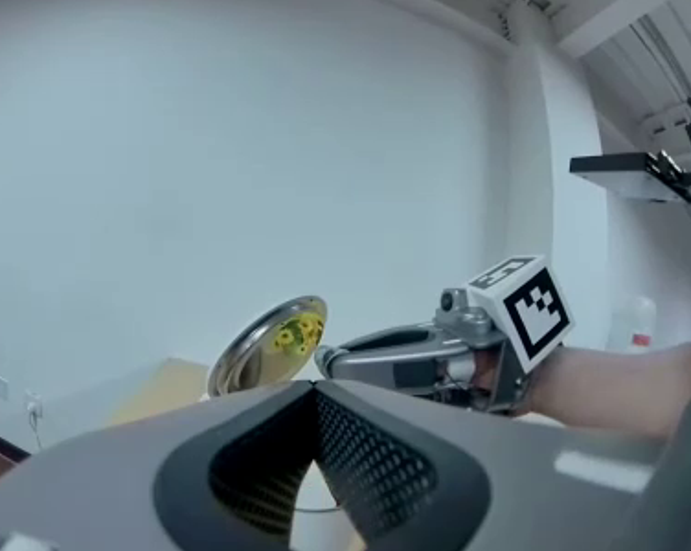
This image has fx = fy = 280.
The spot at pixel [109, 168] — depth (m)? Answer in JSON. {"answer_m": 0.709}
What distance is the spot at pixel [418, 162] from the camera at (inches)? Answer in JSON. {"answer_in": 41.4}
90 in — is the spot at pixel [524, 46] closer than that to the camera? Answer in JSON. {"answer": true}
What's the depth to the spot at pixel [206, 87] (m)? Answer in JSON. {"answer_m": 0.784}
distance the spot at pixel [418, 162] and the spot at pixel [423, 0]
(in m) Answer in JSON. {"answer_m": 0.844}
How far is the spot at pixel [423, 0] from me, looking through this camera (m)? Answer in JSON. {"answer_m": 0.941}
